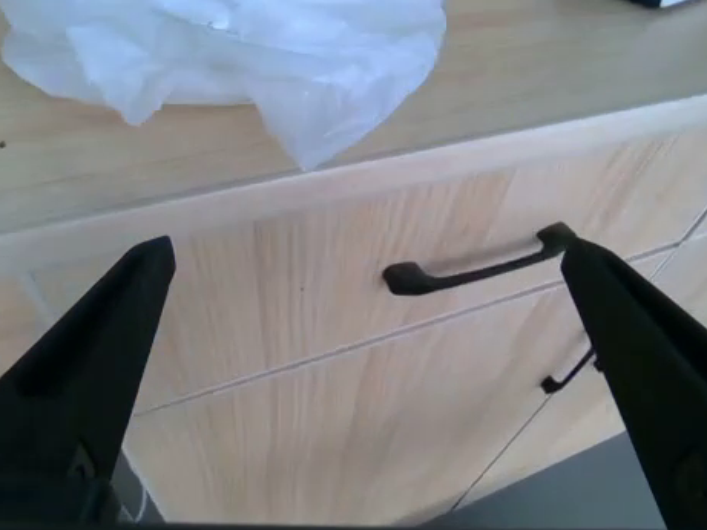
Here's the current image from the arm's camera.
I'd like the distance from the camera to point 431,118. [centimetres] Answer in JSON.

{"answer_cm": 24.5}

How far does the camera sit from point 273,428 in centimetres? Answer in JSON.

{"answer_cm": 37.1}

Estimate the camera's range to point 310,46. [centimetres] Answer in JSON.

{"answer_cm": 17.1}

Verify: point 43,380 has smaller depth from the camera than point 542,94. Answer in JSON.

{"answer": true}

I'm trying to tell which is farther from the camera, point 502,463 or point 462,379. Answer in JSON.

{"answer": "point 502,463"}

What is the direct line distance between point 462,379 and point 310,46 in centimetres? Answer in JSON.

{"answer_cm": 33.9}

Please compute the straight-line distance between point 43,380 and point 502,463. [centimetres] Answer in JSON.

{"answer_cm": 77.5}

